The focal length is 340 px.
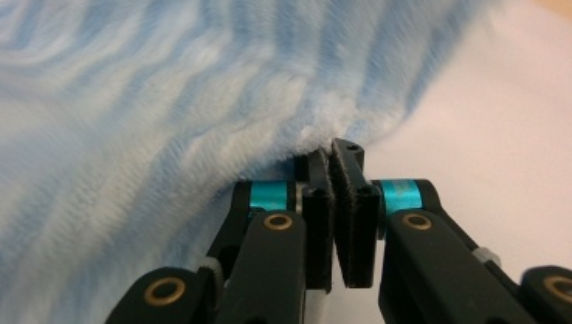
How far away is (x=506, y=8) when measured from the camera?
6.90 inches

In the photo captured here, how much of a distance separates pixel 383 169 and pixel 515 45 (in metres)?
0.12

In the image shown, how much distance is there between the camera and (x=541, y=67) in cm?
16.0

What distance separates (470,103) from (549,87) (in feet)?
0.15

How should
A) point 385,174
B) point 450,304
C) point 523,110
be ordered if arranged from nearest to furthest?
point 450,304
point 385,174
point 523,110

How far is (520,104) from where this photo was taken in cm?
14.8

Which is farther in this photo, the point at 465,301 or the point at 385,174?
the point at 385,174

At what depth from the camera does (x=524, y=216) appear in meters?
0.13

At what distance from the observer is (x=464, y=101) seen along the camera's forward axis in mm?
145

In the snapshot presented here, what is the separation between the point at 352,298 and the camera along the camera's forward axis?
9.7 cm

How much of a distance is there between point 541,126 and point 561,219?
4.2 cm

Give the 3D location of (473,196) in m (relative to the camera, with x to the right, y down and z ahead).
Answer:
(0.071, 0.013, 0.126)

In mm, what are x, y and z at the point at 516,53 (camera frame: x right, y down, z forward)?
(114, -53, 162)

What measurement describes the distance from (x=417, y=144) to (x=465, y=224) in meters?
0.03

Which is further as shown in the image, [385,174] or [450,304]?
[385,174]

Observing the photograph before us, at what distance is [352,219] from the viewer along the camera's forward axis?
7.9cm

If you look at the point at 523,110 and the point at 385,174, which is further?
the point at 523,110

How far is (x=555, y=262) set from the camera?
120 millimetres

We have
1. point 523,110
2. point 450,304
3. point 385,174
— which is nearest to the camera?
point 450,304

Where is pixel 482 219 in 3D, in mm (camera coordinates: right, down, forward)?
(73, 21, 123)

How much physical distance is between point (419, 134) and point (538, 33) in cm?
10.3

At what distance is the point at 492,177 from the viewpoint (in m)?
0.13

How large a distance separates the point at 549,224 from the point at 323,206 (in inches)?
4.04
